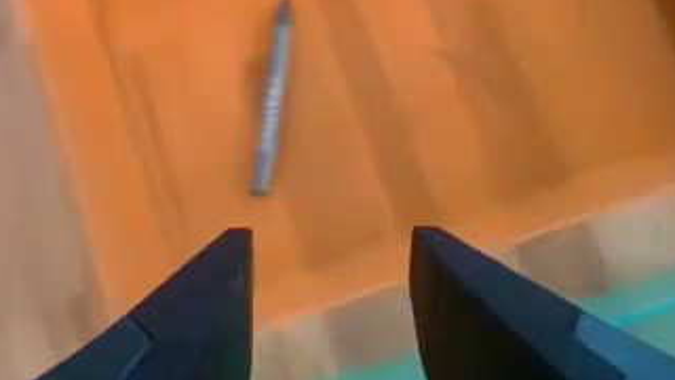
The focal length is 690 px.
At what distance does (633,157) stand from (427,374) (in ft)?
0.779

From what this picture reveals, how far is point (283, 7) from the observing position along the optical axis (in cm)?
30.0

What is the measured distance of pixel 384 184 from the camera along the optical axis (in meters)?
0.303

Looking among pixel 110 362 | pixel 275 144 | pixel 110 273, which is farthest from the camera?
pixel 275 144

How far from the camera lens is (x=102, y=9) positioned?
305mm

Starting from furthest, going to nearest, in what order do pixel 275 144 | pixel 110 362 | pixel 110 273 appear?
pixel 275 144
pixel 110 273
pixel 110 362

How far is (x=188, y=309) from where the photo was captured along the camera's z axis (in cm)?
7.6

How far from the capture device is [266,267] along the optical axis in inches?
11.88

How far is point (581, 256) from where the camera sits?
303 millimetres

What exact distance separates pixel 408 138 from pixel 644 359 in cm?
23.9

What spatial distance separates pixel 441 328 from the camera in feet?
0.300

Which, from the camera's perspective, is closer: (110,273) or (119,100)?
(110,273)

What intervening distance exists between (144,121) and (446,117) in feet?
0.443

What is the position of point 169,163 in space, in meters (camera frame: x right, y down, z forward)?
(-0.075, -0.012, 0.303)

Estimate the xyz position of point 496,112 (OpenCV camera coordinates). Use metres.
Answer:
(0.069, -0.034, 0.304)

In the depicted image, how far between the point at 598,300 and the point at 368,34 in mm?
149

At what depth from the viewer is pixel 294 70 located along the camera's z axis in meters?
0.304

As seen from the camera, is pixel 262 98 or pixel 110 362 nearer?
pixel 110 362

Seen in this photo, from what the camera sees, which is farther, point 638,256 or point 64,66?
point 638,256

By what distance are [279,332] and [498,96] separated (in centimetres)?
14.0

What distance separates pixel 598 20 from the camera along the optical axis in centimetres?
30.5

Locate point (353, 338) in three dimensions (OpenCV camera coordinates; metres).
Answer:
(0.006, 0.063, 0.301)

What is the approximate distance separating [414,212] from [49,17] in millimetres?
173
